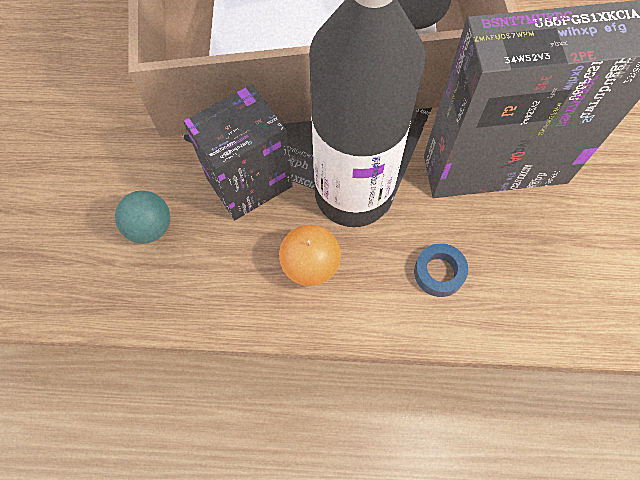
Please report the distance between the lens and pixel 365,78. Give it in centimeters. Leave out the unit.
40.6
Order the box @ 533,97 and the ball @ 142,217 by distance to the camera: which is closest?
box
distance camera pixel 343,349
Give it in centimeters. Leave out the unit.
58.5
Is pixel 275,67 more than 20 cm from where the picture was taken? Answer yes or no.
yes
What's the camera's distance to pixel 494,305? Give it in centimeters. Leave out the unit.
60.0
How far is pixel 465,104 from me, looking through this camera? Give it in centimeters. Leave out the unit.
49.0
